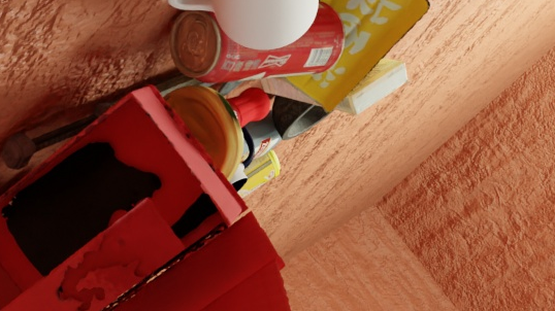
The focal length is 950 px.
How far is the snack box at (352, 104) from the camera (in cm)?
103.4
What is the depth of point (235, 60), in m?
0.779
